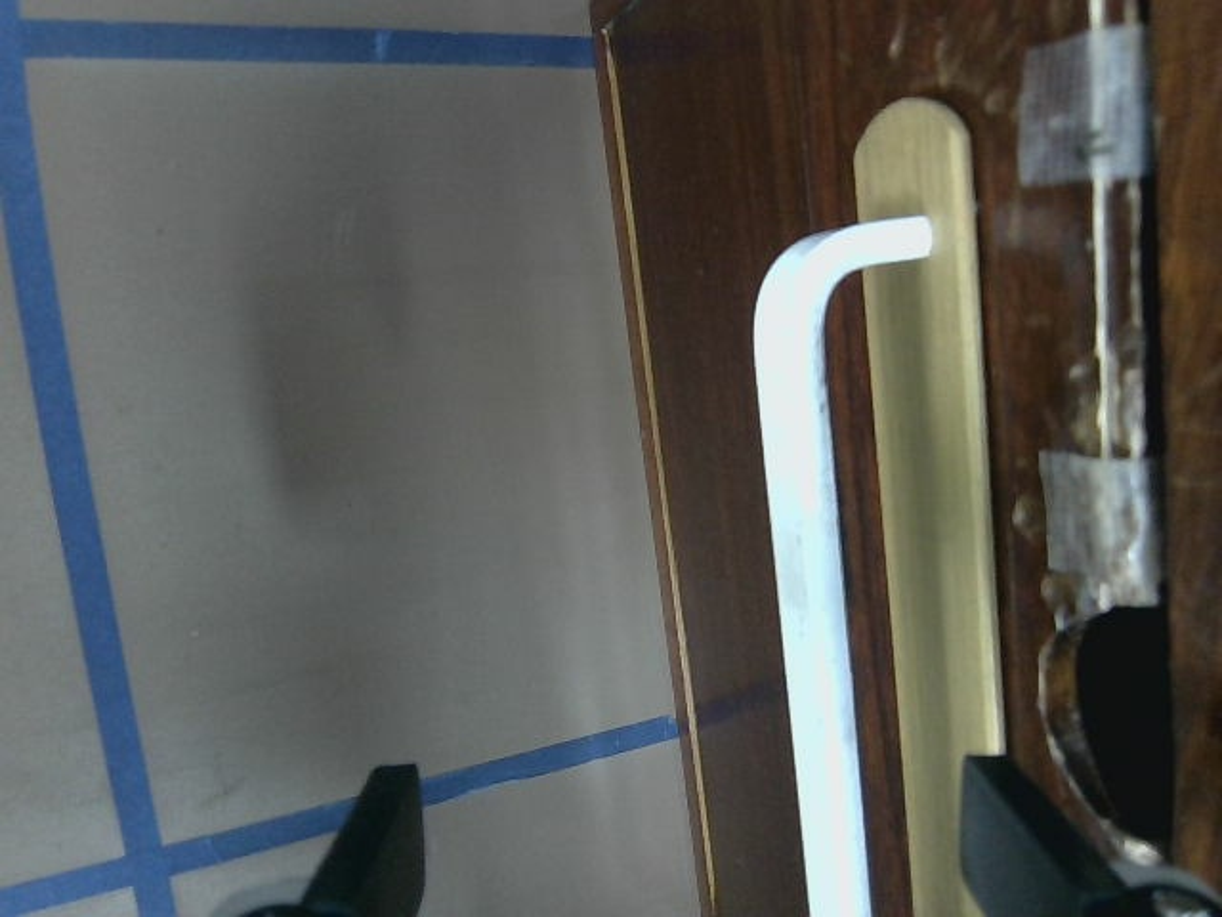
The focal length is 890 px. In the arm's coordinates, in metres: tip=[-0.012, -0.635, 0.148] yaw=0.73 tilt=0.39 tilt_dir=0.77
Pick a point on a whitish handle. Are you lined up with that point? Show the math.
Whitish handle: at (808, 572)
Where the gripper would land: (487, 593)
Offset right in the picture ≈ 0.023 m
Offset up in the picture ≈ 0.037 m
Picture right, in the arm's axes = (cos(yaw), sin(yaw)) = (cos(0.73), sin(0.73)) = (0.745, 0.667)
Picture up, in the arm's axes = (-sin(yaw), cos(yaw)) = (-0.667, 0.745)
Move = offset right × picture right + offset up × picture up = 0.023 × (0.745, 0.667) + 0.037 × (-0.667, 0.745) = (-0.008, 0.043) m
Target = tip + move = (-0.012, -0.635) + (-0.008, 0.043) = (-0.020, -0.592) m
Distance to move = √((-0.008)² + 0.043²) = 0.044 m
Lined up (within 0.02 m)? 0.044 ≥ 0.02, so no
